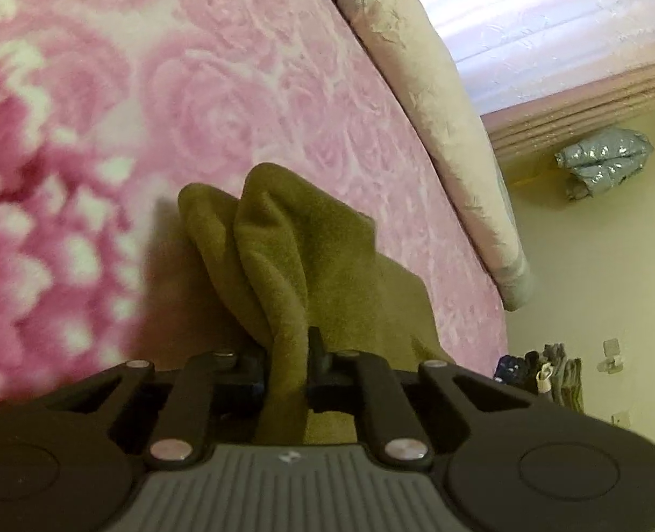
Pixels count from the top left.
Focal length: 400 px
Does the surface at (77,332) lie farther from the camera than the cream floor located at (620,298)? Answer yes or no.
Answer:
No.
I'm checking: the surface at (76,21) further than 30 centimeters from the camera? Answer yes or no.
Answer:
No.
